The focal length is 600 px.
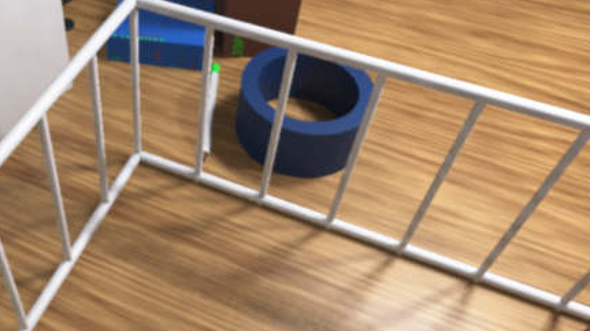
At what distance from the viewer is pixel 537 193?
36.1 centimetres

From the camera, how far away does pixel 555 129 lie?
0.543m

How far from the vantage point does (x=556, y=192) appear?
496 millimetres

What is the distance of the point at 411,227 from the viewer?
1.341 feet

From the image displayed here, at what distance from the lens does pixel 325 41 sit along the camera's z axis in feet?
1.888

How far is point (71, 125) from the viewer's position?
0.453 m
